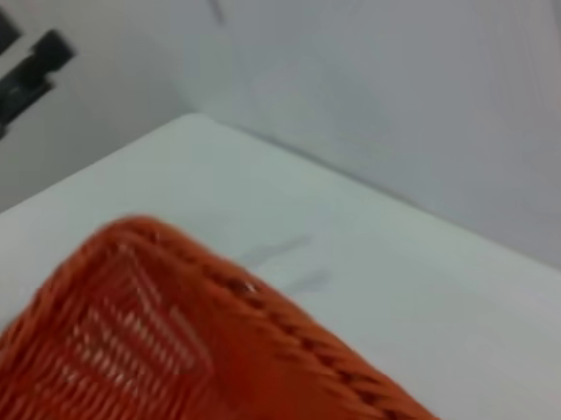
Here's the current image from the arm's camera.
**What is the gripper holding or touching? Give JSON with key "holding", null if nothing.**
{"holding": null}

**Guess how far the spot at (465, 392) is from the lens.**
About 18.0 in

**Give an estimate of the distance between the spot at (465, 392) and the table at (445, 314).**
About 2.7 in

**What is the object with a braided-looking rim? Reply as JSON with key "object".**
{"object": "basket"}

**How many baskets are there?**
There is one basket.

